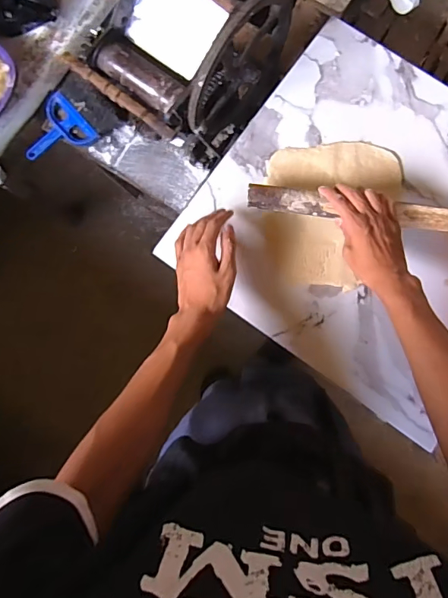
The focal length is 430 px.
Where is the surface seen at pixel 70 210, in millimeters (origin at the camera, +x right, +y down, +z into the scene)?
(-504, -317, 1479)

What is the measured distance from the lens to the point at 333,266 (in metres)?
0.636

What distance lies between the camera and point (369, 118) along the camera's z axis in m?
0.645

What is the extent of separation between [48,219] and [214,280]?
3.628ft

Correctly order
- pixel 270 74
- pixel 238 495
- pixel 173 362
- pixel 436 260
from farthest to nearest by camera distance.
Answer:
1. pixel 270 74
2. pixel 436 260
3. pixel 173 362
4. pixel 238 495

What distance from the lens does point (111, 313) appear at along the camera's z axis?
5.675ft

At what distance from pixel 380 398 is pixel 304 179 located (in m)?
0.342

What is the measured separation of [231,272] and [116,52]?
16.61 inches

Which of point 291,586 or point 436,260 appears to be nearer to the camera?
point 291,586

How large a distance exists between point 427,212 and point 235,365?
1.069m

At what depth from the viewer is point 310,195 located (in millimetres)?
582

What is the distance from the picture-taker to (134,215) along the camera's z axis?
1.562 meters

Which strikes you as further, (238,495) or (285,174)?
(285,174)

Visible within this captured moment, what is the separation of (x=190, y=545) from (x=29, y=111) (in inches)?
38.04

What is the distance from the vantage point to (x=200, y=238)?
561 mm

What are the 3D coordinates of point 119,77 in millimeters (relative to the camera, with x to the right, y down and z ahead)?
(-170, -370, 683)

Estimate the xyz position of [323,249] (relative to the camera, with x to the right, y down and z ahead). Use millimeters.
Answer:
(154, -81, 636)

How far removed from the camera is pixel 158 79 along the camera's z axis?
0.655 metres

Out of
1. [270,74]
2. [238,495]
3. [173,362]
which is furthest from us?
[270,74]

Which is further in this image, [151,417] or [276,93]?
[276,93]

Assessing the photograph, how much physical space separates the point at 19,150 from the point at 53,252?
57.5 centimetres

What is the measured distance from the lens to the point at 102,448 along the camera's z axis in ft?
1.488

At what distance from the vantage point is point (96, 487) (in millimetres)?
430
